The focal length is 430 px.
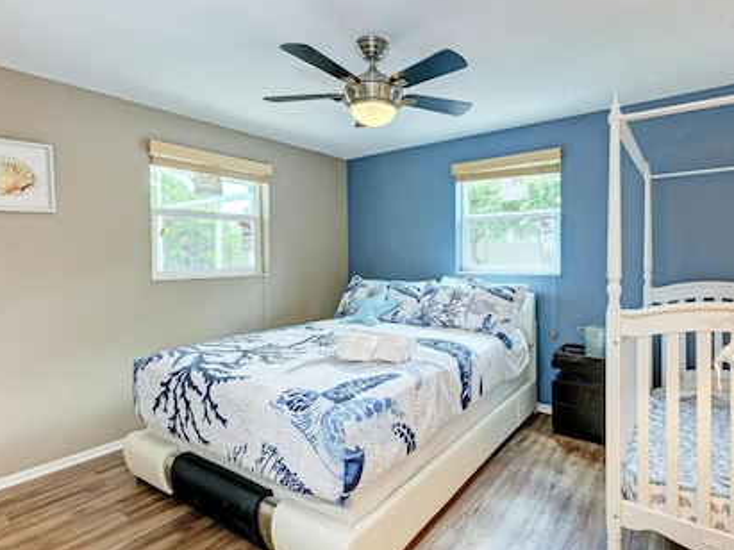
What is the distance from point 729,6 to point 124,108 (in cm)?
363

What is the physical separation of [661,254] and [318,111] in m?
2.69

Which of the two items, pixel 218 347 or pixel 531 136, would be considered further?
pixel 531 136

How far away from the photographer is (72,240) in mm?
3041

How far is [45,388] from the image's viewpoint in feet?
9.81

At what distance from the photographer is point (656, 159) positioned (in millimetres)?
2795

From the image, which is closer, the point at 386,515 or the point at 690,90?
the point at 386,515

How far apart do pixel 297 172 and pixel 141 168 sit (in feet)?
4.55

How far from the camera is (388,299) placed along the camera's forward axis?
375 centimetres

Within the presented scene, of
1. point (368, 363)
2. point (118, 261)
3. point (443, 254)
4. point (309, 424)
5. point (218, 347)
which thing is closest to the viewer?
point (309, 424)

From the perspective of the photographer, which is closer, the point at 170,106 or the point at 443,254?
the point at 170,106

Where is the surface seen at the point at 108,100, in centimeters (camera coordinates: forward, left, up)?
(314, 173, 120)

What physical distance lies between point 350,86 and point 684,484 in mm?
2200

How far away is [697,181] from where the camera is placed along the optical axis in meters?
2.61

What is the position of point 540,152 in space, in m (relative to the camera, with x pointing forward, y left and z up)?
(3.28, -1.41, 0.99)

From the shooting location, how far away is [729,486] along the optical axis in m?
1.50

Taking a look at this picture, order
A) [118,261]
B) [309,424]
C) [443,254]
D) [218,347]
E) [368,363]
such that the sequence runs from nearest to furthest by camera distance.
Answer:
[309,424] → [368,363] → [218,347] → [118,261] → [443,254]

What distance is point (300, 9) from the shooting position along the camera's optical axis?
1892mm

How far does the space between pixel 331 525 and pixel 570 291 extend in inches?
96.7

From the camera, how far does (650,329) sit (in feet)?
5.11

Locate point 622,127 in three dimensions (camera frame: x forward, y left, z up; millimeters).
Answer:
(1671, -1087, 625)

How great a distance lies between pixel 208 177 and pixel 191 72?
117 cm

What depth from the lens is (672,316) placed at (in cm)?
150
